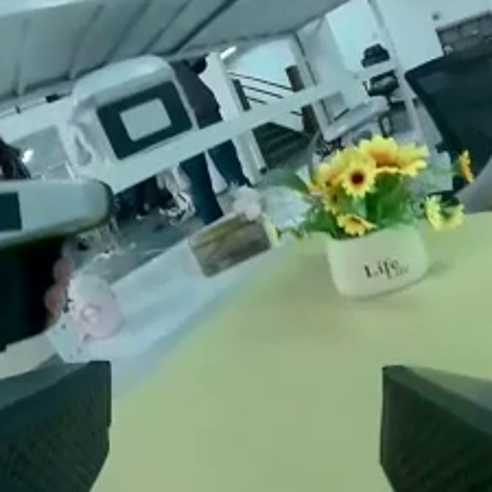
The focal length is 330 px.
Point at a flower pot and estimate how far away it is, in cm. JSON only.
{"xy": [377, 256], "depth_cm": 36.0}
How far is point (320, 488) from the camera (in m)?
0.19
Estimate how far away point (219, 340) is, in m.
0.43
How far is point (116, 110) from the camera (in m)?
0.79
